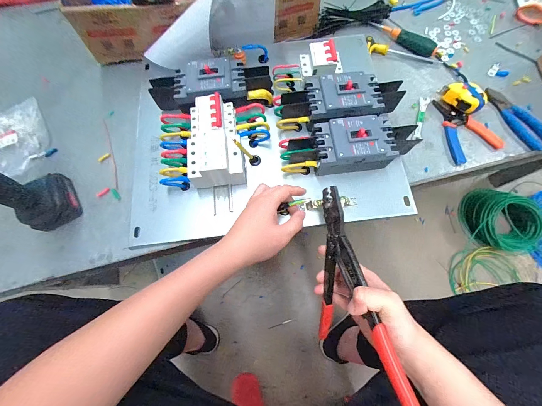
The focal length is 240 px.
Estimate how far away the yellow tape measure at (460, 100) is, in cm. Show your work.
Opposite edges: (437, 100), (488, 100)
Physical size ≈ 10.4 cm
Size in the image = 488 - 437 = 51 px
Distance = focal length × physical size / size in the image = 240 × 10.4 / 51 = 48.9 cm
